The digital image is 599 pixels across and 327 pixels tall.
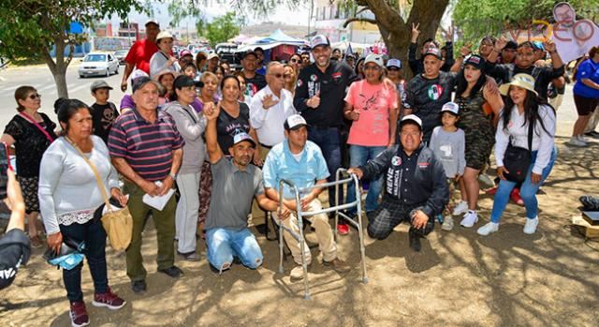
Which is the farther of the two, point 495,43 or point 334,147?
point 495,43

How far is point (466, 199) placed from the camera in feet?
19.0

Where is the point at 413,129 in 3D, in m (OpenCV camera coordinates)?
(1.26, -0.37, 4.69)

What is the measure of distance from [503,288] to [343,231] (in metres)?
1.92

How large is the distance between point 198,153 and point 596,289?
13.7 feet

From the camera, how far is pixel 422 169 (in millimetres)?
4785

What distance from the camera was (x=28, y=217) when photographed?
5.02 m

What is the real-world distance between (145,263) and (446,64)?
541 centimetres

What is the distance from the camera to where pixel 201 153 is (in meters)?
4.55

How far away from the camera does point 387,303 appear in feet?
12.9

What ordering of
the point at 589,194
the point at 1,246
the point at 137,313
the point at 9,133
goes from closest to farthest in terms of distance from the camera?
the point at 1,246 < the point at 137,313 < the point at 9,133 < the point at 589,194

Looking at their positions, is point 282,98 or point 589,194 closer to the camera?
point 282,98

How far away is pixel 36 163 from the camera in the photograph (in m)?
4.75

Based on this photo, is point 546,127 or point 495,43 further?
point 495,43

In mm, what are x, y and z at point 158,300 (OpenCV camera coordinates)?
(-1328, 1289, 3998)

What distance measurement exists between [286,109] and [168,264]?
2.22 m

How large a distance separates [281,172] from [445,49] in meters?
4.39

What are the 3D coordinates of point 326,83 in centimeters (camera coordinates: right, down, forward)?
(32, -96, 510)

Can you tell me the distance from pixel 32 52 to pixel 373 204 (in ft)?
16.3

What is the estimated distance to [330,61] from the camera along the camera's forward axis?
5184mm

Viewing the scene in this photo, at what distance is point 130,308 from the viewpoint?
12.7 feet

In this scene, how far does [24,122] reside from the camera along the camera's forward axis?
15.3ft

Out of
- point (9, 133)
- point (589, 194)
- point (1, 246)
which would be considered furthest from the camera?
point (589, 194)
